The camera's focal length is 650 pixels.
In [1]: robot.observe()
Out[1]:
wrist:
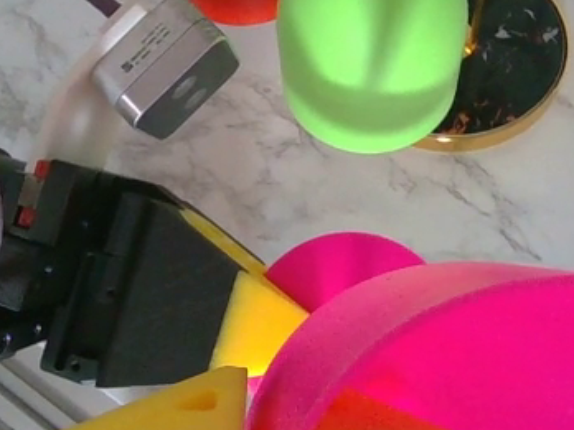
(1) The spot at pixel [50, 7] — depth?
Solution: Roughly 53.9 cm
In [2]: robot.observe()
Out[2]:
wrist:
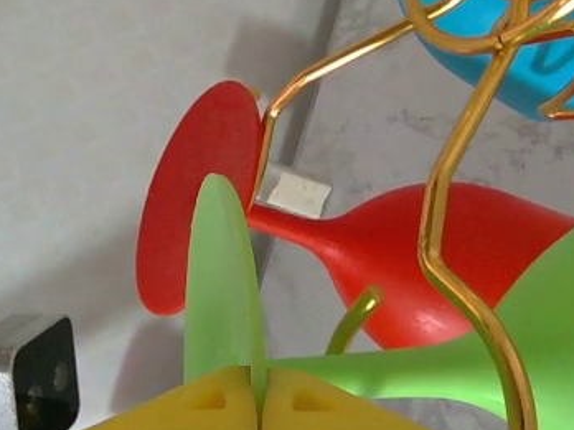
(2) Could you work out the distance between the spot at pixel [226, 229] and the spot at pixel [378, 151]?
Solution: Roughly 53.8 cm
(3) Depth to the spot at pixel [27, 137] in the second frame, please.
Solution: Roughly 67.0 cm
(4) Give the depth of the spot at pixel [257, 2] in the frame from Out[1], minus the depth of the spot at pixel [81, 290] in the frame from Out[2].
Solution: -41.2 cm
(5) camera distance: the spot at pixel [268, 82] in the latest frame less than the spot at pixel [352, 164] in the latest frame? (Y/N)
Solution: N
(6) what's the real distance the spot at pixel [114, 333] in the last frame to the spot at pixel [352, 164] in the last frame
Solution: Roughly 33.5 cm
